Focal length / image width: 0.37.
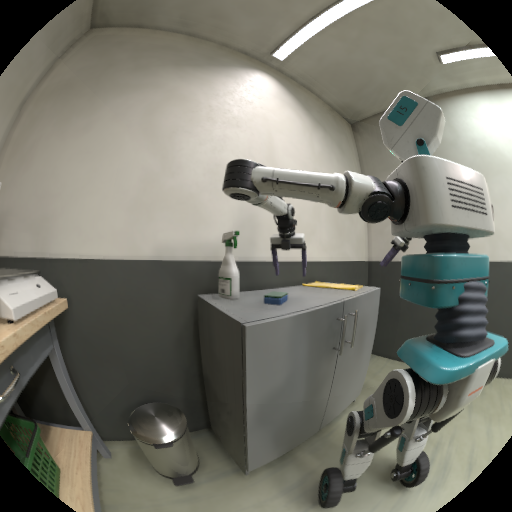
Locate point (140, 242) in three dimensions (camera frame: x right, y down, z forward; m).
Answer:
(-0.465, -0.054, 0.660)

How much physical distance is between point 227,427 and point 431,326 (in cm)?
176.6

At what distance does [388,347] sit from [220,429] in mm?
1701

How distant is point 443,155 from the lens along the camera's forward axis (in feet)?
3.019

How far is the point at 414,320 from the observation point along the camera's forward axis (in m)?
1.234

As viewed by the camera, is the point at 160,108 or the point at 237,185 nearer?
the point at 237,185

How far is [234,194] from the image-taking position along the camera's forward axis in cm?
39.1

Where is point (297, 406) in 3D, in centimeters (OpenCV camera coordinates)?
(15.9, 57.6, 54.9)

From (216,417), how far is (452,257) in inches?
42.32

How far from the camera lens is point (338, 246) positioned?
1.390 m

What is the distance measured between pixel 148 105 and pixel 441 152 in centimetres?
227.4

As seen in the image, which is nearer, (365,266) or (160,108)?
(160,108)

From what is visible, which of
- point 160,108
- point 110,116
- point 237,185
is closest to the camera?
point 237,185

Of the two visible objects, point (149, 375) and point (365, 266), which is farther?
point (365, 266)

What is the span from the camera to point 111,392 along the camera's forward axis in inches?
20.34

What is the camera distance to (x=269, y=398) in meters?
0.474

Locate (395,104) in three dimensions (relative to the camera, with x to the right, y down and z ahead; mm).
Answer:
(472, -513, 362)

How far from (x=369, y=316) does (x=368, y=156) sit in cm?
175.6

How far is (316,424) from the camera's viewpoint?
0.640 metres

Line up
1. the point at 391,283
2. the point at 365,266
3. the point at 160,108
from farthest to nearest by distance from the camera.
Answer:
the point at 365,266, the point at 391,283, the point at 160,108

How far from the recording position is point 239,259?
91.1 centimetres

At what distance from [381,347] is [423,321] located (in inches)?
20.82

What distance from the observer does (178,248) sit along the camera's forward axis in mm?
750
